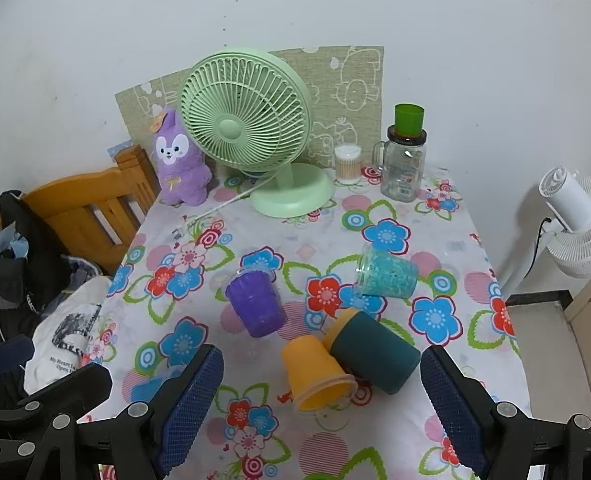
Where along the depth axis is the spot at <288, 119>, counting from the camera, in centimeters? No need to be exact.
39
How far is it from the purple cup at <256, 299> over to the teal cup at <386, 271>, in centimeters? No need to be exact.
18
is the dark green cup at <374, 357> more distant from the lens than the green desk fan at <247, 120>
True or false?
False
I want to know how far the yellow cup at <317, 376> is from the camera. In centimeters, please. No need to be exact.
28
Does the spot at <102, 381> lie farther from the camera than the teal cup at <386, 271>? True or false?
False
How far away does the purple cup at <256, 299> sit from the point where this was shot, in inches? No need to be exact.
15
